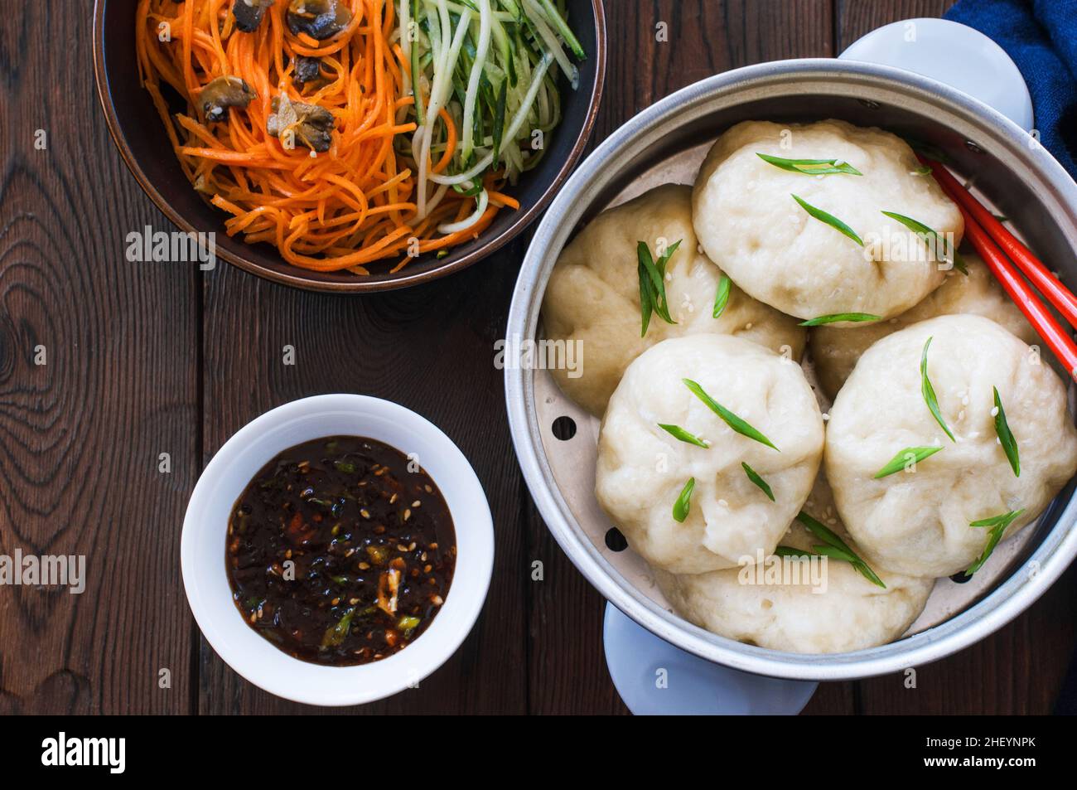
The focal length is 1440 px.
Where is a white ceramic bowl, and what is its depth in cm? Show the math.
Position in the image: (243, 472)
Opposite edges: (212, 645), (458, 448)
Apparent size = √((458 − 212)² + (645 − 448)²) = 315 px
True size ≈ 10.7 cm
Distance = focal length × true size ÷ apparent size = 1440 × 10.7 ÷ 315 = 48.9 cm
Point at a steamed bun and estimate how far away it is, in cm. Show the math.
Position in the image: (799, 598)
Opposite edges: (666, 596), (926, 600)
Apparent size = √((926 − 666)² + (600 − 596)²) = 260 px
True size ≈ 8.4 cm
Distance = focal length × true size ÷ apparent size = 1440 × 8.4 ÷ 260 = 46.5 cm
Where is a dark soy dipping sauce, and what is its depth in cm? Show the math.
Position in the image: (340, 551)
Opposite edges: (236, 605), (441, 497)
Apparent size = √((441 − 236)² + (605 − 497)²) = 232 px
True size ≈ 8.0 cm
Distance = focal length × true size ÷ apparent size = 1440 × 8.0 ÷ 232 = 49.7 cm
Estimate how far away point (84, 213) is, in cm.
55.1
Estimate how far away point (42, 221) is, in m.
0.551
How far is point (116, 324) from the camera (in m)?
0.550
